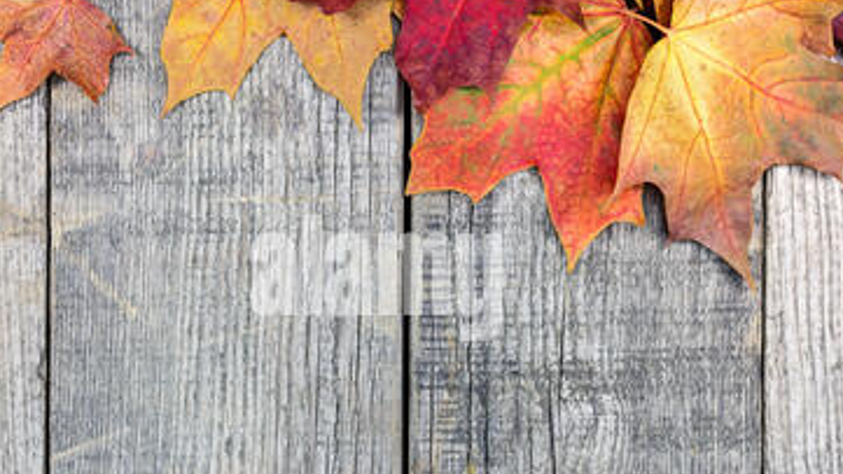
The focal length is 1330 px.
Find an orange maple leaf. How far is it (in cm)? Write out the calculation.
Position in the image: (545, 124)
Endpoints: (468, 194), (645, 31)
Apparent size = √((645 − 468)² + (194 − 31)²) = 241 px
Actual size ≈ 8.2 cm
Depth = focal length × actual size ÷ apparent size = 1330 × 8.2 ÷ 241 = 45.3 cm
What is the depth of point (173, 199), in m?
0.469
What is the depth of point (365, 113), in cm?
46.6
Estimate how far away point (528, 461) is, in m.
0.472
